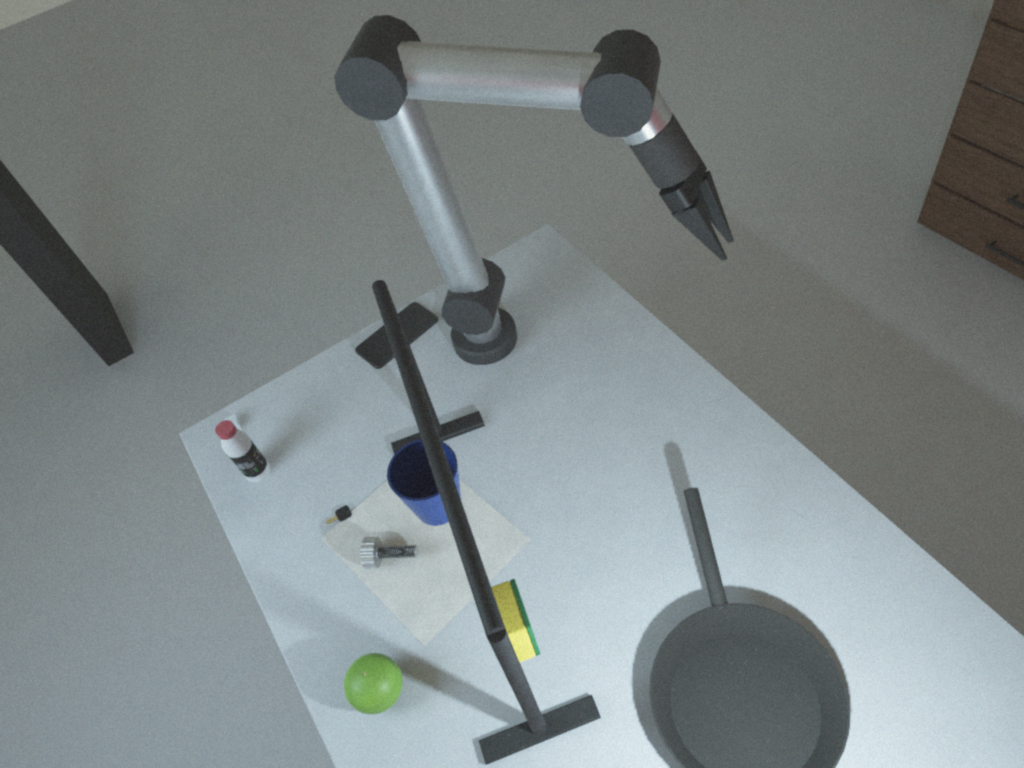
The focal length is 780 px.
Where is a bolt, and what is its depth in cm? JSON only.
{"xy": [378, 552], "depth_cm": 117.7}
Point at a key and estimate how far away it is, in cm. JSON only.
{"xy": [341, 514], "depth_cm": 125.9}
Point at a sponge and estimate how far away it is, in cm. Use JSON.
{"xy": [516, 619], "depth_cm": 79.9}
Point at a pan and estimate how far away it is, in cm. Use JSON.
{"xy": [745, 683], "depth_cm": 101.8}
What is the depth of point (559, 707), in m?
1.03
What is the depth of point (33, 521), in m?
2.22
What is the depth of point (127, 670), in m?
1.91
